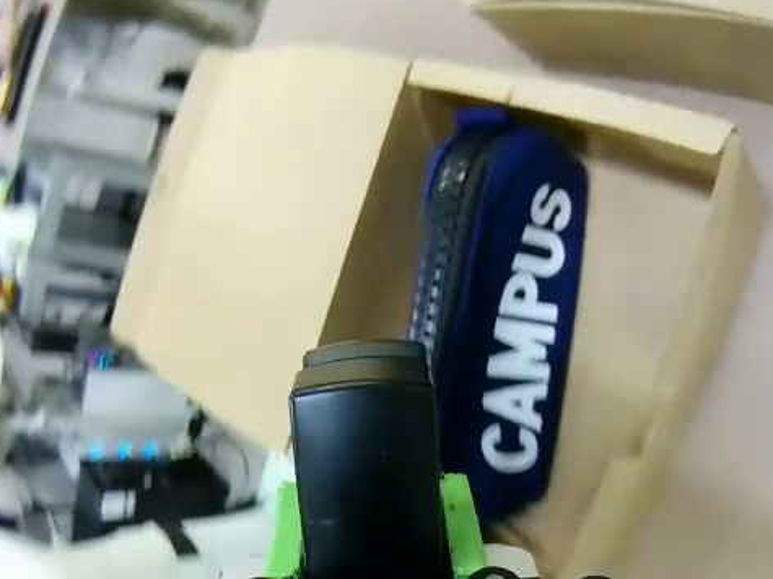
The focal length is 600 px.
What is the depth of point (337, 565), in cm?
11.2
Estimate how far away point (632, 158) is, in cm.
28.3
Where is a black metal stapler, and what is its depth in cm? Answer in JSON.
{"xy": [368, 439], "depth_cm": 11.2}
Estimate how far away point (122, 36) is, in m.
3.12
